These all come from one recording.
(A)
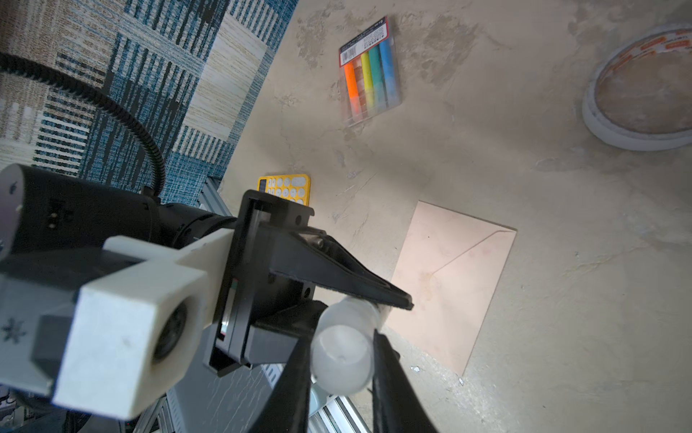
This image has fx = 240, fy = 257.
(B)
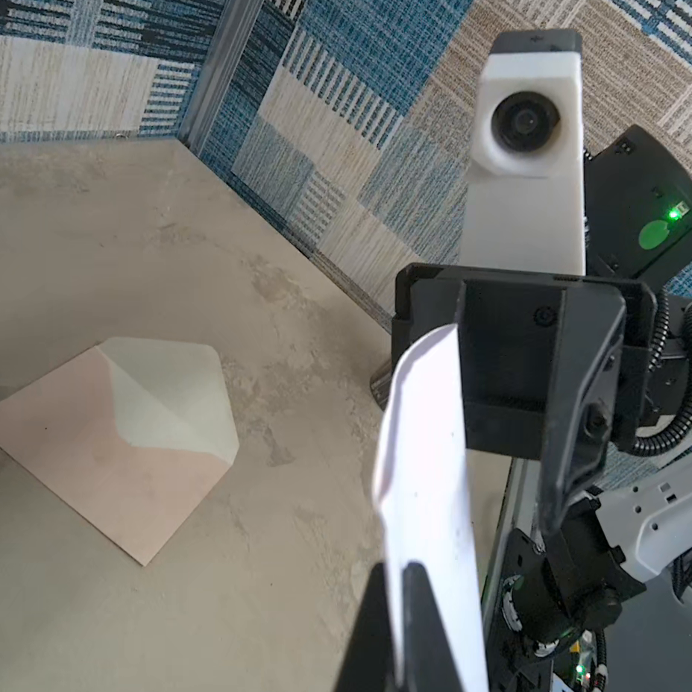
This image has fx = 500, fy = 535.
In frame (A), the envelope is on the right.
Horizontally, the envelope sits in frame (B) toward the left.
